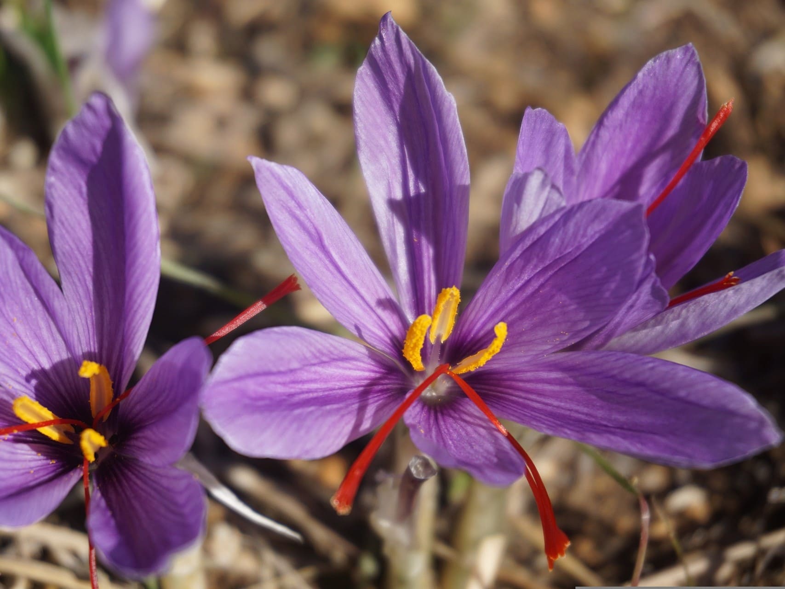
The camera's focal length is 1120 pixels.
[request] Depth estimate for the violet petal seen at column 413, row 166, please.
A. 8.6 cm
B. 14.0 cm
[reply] B.
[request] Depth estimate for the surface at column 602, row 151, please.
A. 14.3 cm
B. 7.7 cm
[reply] A.
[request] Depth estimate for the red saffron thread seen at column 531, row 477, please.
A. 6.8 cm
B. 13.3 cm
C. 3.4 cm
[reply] B.
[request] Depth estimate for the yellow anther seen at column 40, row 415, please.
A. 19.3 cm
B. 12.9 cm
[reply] B.
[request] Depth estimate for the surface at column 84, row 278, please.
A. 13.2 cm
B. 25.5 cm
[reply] A.
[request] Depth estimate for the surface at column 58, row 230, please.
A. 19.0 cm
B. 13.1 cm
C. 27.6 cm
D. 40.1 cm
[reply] B.
